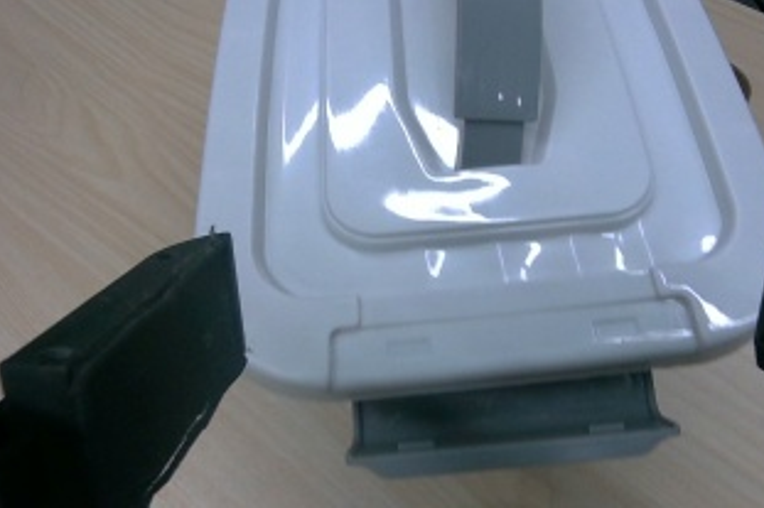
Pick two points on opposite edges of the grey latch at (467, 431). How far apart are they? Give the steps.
Real size ~ 8.8 cm
Edges: (352, 444), (660, 410)
Apparent size = sqrt((660 - 352)**2 + (444 - 410)**2) = 310 px
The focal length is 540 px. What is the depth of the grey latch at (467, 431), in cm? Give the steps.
Depth = focal length * real size / apparent size = 540 * 8.8 / 310 = 15.3 cm
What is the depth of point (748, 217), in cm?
15.0
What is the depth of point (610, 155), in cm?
16.1
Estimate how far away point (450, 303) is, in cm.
14.1
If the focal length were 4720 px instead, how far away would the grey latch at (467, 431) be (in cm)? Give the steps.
Depth = focal length * real size / apparent size = 4720 * 8.8 / 310 = 134.0 cm
